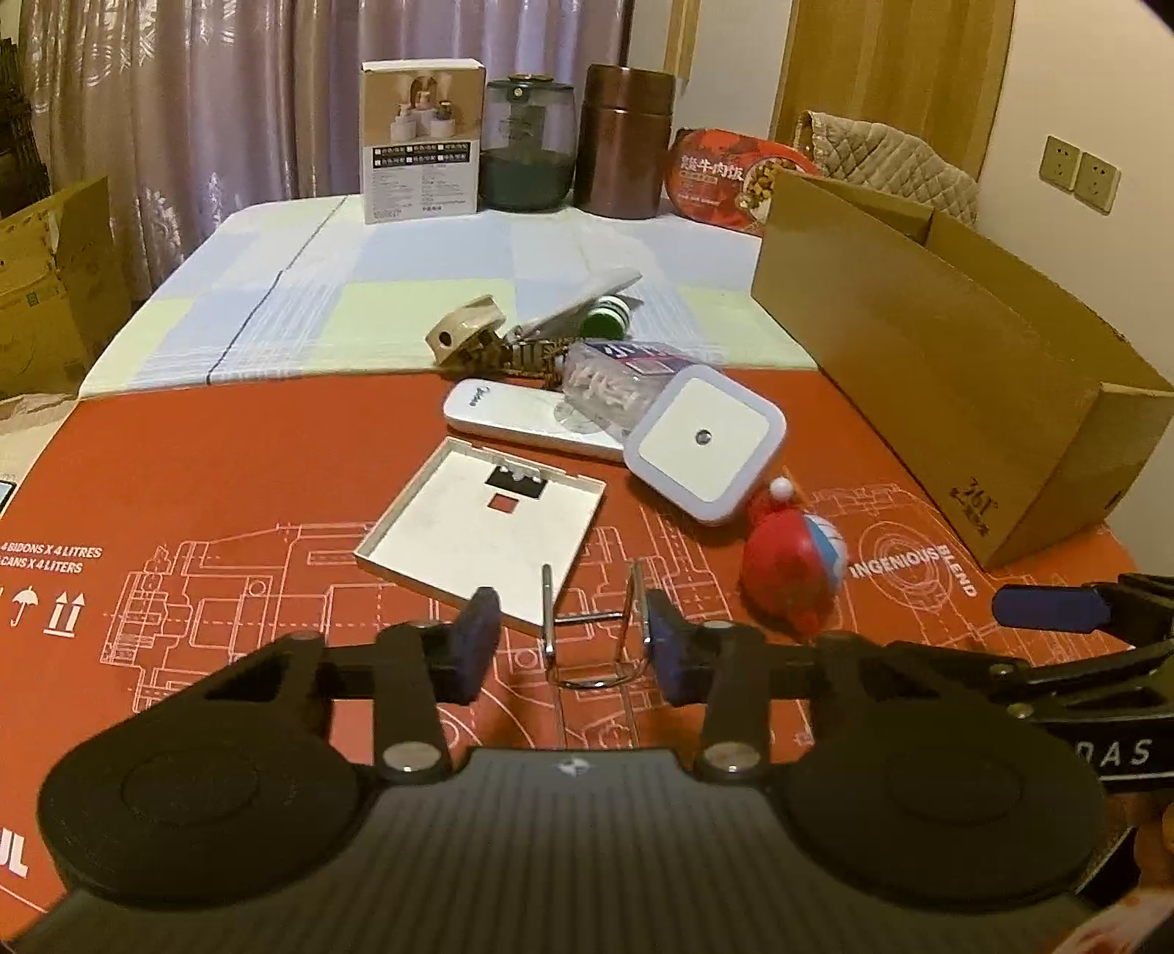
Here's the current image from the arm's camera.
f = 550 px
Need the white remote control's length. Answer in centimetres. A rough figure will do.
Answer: 9
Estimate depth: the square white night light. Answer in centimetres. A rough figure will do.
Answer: 25
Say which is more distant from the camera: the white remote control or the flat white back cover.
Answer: white remote control
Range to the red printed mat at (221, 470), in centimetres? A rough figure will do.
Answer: 25
